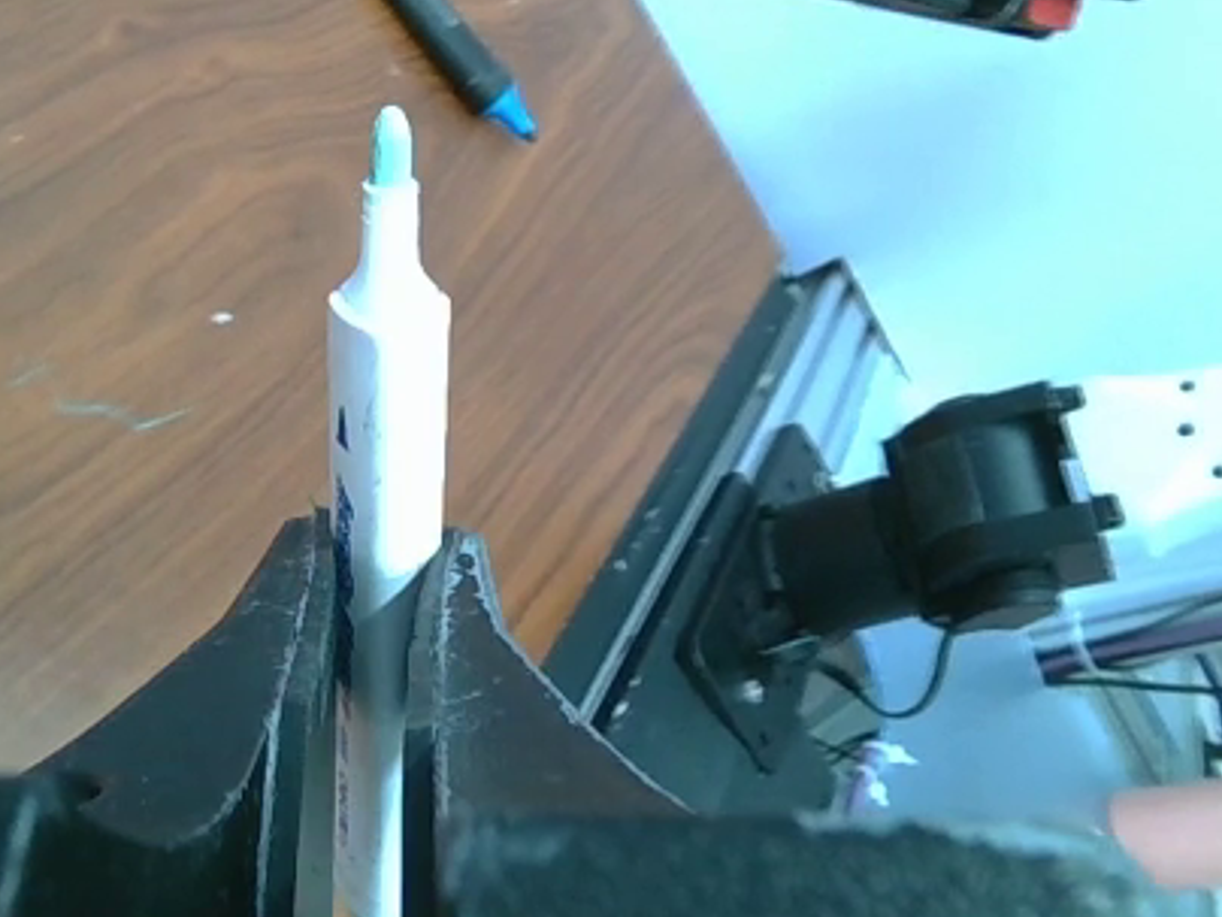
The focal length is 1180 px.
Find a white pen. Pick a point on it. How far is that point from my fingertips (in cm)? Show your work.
Where the fingertips would meet: pixel (383, 556), depth ≈ 14.8 cm
White pen: pixel (385, 313), depth ≈ 11.9 cm
Forward = object depth - fingertip depth = 11.9 - 14.8 = -2.9 cm
Right of the fingertips ≈ 0.2 cm
Down from the fingertips ≈ -2.9 cm
Distance = √(forward² + right² + down²) = √((-2.9)² + 0.2² + (-2.9)²) = 4.1 cm
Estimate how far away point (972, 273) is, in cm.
74.3
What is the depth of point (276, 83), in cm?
41.7
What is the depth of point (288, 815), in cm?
9.2
